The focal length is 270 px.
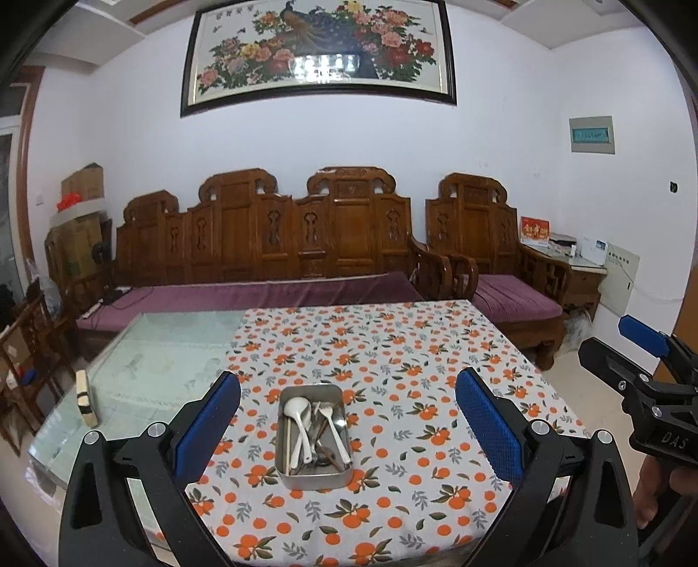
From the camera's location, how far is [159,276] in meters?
1.496

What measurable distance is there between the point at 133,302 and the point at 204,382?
1.168 m

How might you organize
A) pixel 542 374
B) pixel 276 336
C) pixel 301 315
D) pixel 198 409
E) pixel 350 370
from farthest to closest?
pixel 542 374, pixel 301 315, pixel 276 336, pixel 350 370, pixel 198 409

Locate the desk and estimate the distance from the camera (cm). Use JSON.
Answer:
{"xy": [436, 349], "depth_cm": 70.6}

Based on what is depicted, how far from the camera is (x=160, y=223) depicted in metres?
1.440

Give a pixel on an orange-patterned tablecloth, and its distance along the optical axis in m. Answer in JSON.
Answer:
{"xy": [393, 502], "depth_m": 0.323}

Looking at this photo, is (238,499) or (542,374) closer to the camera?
(238,499)

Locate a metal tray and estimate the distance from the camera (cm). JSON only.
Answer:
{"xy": [315, 436], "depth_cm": 44.7}

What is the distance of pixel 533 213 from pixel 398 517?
2.037 meters

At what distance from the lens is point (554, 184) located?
150.0 centimetres

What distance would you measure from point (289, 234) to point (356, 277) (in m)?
0.464

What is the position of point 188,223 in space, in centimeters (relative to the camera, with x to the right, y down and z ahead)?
(-103.2, -47.2, 146.0)

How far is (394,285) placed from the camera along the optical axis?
1426mm

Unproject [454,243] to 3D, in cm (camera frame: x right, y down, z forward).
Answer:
(67.0, -33.7, 158.4)

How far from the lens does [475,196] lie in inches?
59.71

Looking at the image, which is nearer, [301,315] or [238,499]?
[238,499]

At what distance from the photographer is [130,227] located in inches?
55.77

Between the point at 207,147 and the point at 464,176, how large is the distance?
1654 millimetres

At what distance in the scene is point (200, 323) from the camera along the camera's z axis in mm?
838

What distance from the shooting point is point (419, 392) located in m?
0.556
